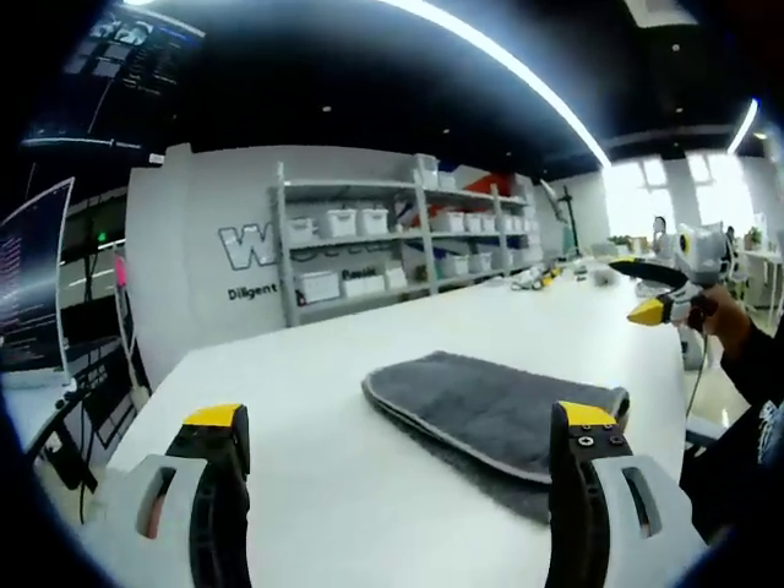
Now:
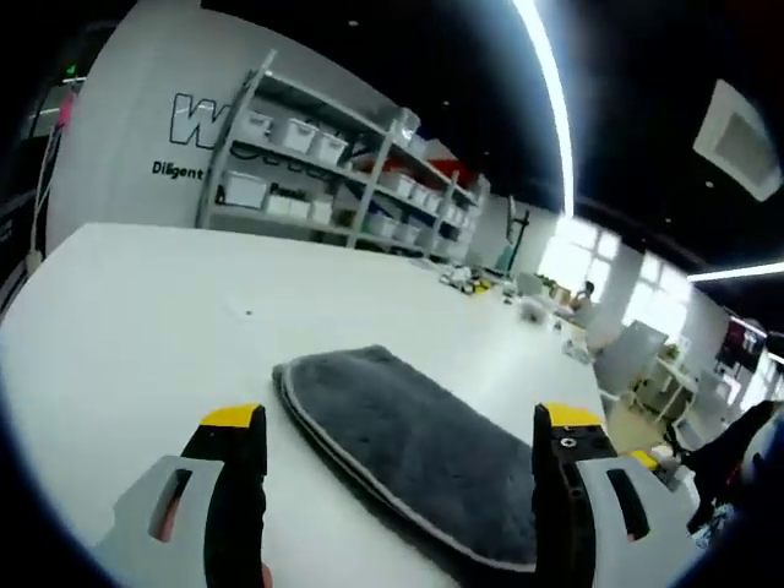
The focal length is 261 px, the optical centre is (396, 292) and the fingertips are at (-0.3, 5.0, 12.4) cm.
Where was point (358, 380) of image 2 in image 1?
[420, 373]
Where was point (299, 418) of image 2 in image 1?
[377, 401]
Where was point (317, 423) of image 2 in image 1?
[389, 401]
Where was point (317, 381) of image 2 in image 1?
[388, 379]
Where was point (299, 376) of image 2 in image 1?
[376, 379]
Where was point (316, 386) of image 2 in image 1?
[388, 382]
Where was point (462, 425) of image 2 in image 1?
[506, 382]
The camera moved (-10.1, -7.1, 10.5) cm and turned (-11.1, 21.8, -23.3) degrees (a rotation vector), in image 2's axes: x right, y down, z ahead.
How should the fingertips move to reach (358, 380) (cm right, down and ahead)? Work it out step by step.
Same point in image 1: (420, 373)
Lens distortion: small
Corrected for the turn = (420, 373) rotated by (11.1, -21.8, 23.3) degrees = (297, 306)
Parallax in y = 306 - 380 = -74 px
Pixels from centre = 306 - 292 = 14 px
Depth = (focal length × move down - pixels from centre × move ahead) / parallax = (261 × (-7.1) - 14 × 10.5) / (-74) = (-1853.1 - 147) / (-74) = -2000.1 / (-74) = 27.0 cm
Right of the camera ≈ -4.2 cm
Down from the camera ≈ 9.5 cm
From the fingertips = (right, down, depth) - fingertips = (-4.2, 9.5, 27.0) - (-0.3, 5.0, 12.4) = (-3.9, 4.5, 14.6) cm
Would the fingertips close on that exact spot? no
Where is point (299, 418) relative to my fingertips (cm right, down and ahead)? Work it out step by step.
Same point in image 1: (377, 401)
Lens distortion: too large to triangulate
Depth by eye ≈ 20.0 cm
Right of the camera ≈ -8.6 cm
Down from the camera ≈ 11.1 cm
From the fingertips = (right, down, depth) - fingertips = (-8.6, 11.1, 20.0) - (-0.3, 5.0, 12.4) = (-8.3, 6.1, 7.6) cm
Would the fingertips close on that exact spot? no
